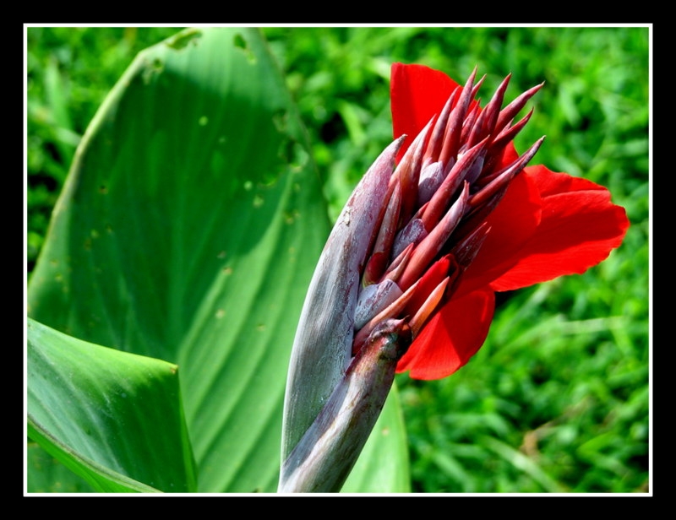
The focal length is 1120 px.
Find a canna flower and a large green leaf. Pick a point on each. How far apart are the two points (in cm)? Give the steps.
Canna flower: pixel (427, 262), depth ≈ 34.8 cm
Large green leaf: pixel (200, 247), depth ≈ 56.4 cm
Difference across the image ≈ 9.8 cm
Depth difference = 56.4 - 34.8 = 21.6 cm
Distance = √(difference across the image² + depth difference²) = √(9.8² + 21.6²) = 23.7 cm
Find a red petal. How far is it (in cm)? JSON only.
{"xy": [567, 230], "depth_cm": 38.6}
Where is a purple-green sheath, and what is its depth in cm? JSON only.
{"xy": [335, 303], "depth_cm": 35.4}
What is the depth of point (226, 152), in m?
0.567
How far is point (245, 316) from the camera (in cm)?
56.4
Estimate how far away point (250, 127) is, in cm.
57.1
